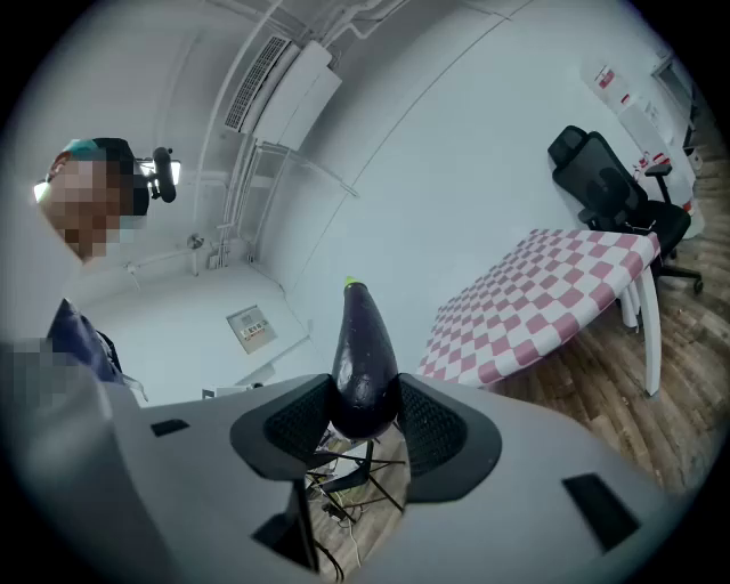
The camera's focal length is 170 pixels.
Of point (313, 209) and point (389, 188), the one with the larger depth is point (313, 209).
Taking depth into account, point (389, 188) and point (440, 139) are 0.58 meters apart.
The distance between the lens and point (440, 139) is 1.01 meters.
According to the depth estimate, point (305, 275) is 2.12 meters from the camera.
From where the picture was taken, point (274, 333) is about 2.03 meters away.
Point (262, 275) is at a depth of 2.39 meters.
